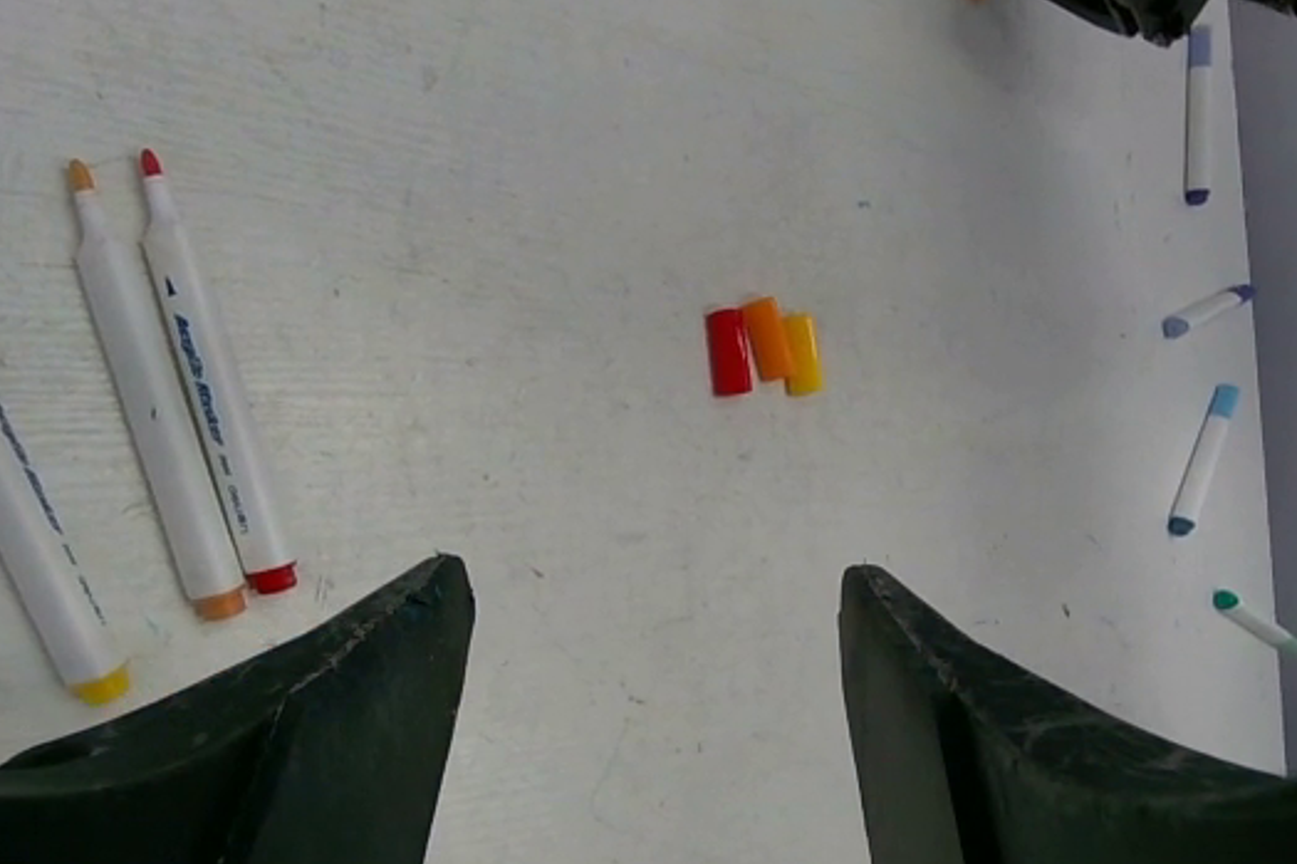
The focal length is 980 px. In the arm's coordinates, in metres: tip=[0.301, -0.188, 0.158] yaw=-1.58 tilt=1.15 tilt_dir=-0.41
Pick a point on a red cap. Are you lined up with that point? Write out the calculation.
Red cap: at (275, 578)
Spot straight below the gripper: (308, 584)
Gap right in the picture ≈ -0.011 m
Gap up in the picture ≈ 0.001 m
Picture right, in the arm's axes = (cos(yaw), sin(yaw)) = (cos(-1.58), sin(-1.58)) = (-0.009, -1.000)
Picture up, in the arm's axes = (-sin(yaw), cos(yaw)) = (1.000, -0.009)
Move = gap right × picture right + gap up × picture up = -0.011 × (-0.009, -1.000) + 0.001 × (1.000, -0.009) = (0.001, 0.011) m
New position = tip + move = (0.301, -0.188) + (0.001, 0.011) = (0.302, -0.177) m
Distance to move = √(0.001² + 0.011²) = 0.011 m
Lined up (within 0.02 m)? 0.011 < 0.02, so yes
